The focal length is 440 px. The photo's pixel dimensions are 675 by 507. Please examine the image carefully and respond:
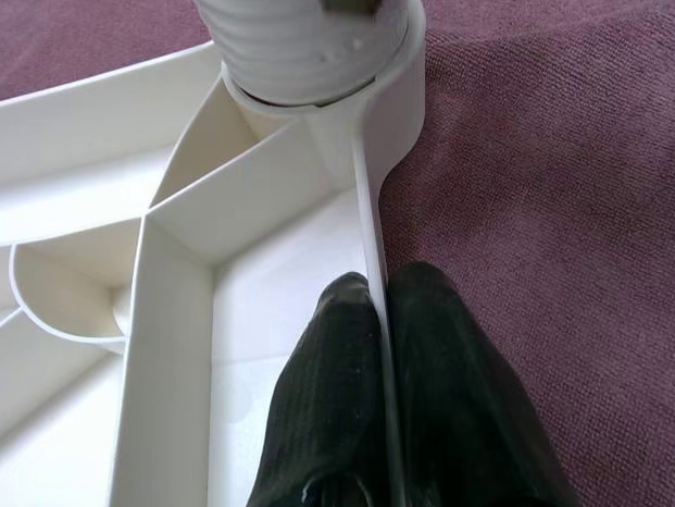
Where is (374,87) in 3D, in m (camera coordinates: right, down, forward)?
(0.009, -0.039, 0.102)

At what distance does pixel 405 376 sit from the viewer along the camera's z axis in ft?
0.216

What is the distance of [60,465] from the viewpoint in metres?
0.134

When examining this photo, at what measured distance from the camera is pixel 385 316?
7.7 cm

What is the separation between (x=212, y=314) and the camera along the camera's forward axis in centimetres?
13.6

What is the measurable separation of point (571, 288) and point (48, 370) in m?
0.152

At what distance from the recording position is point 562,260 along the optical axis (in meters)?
0.104

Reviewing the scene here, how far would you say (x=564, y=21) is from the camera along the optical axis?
126 millimetres

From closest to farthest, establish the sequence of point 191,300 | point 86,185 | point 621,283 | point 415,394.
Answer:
point 415,394 → point 621,283 → point 191,300 → point 86,185

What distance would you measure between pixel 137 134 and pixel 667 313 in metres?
0.180

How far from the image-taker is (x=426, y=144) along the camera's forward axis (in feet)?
0.419

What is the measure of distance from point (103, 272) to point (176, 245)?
3.2 cm

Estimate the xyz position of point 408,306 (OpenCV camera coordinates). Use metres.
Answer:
(0.012, 0.009, 0.074)

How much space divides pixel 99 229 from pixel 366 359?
3.87 inches

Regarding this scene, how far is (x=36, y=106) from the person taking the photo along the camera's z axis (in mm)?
166

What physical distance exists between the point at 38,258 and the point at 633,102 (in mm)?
174

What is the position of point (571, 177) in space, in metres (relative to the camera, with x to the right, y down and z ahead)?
(0.060, -0.019, 0.112)

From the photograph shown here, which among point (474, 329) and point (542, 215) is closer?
point (474, 329)

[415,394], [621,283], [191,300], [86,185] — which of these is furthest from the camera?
[86,185]

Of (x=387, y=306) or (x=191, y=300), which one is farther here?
(x=191, y=300)

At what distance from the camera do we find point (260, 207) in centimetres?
12.9

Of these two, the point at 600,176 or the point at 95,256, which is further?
the point at 95,256

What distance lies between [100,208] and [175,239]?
0.066 m
